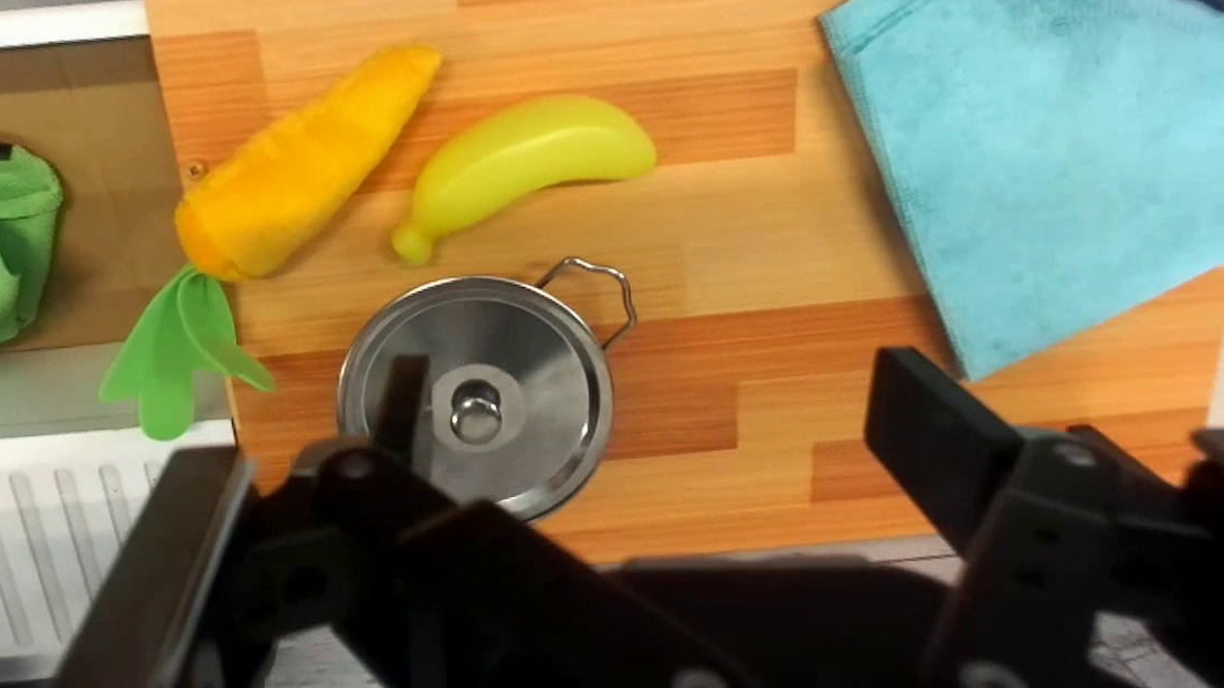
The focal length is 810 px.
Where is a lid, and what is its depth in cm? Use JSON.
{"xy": [523, 380], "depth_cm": 30.1}
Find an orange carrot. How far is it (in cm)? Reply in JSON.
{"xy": [308, 163], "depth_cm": 26.5}
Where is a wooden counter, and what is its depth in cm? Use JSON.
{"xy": [772, 242], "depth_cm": 30.6}
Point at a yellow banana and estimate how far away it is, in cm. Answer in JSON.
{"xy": [528, 158], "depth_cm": 27.3}
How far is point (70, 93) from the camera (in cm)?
36.4
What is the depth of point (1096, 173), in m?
0.28
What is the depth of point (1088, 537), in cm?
9.3
